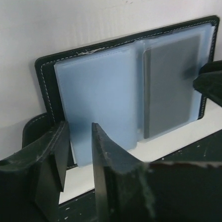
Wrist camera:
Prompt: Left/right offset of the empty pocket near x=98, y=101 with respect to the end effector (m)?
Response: Right by 0.014 meters.

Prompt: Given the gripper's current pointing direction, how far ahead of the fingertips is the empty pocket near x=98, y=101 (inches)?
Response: Approximately 0.5 inches.

